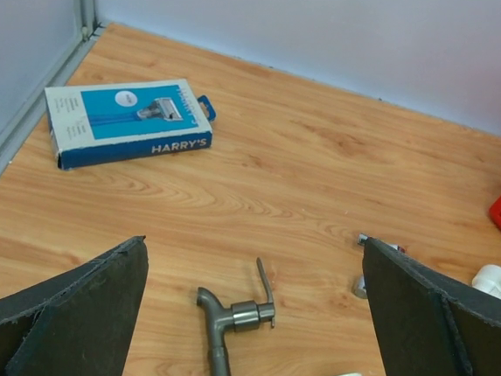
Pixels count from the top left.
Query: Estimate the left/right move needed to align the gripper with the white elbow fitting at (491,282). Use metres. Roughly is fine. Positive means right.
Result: 0.29
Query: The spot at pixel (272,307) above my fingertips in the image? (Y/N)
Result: N
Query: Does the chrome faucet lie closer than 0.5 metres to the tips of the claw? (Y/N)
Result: Y
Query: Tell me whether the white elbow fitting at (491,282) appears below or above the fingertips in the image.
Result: below
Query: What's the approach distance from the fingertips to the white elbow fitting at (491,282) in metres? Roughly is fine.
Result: 0.14
